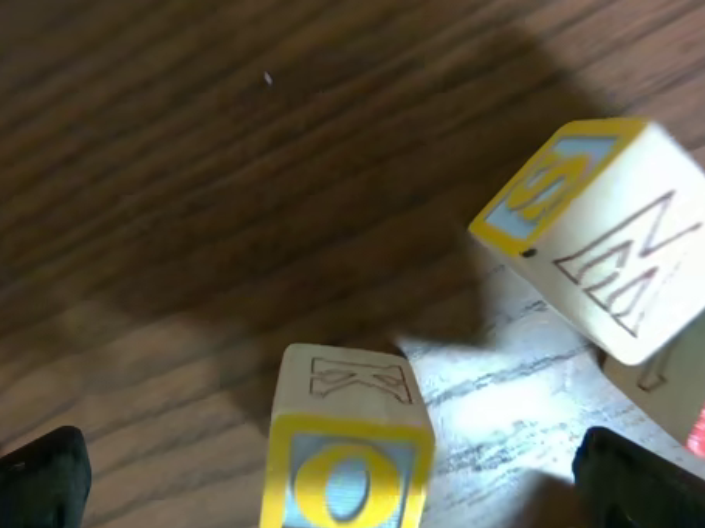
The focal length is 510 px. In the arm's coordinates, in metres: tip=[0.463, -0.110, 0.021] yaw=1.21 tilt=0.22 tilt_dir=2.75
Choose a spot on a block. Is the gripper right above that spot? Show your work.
Block: pixel (609, 223)
Where the gripper would land: (320, 456)
Offset right in the image ≈ 0.045 m
Offset up in the image ≈ 0.046 m
Image right, in the arm's axes = (cos(yaw), sin(yaw)) = (cos(1.21), sin(1.21)) = (0.353, 0.936)
Image up, in the arm's axes = (-sin(yaw), cos(yaw)) = (-0.936, 0.353)
Move = offset right × image right + offset up × image up = 0.045 × (0.353, 0.936) + 0.046 × (-0.936, 0.353) = (-0.027, 0.058) m
New position = tip + move = (0.463, -0.110) + (-0.027, 0.058) = (0.436, -0.052) m
Distance to move = √((-0.027)² + 0.058²) = 0.064 m
Lined up (within 0.02 m)? 0.064 ≥ 0.02, so no
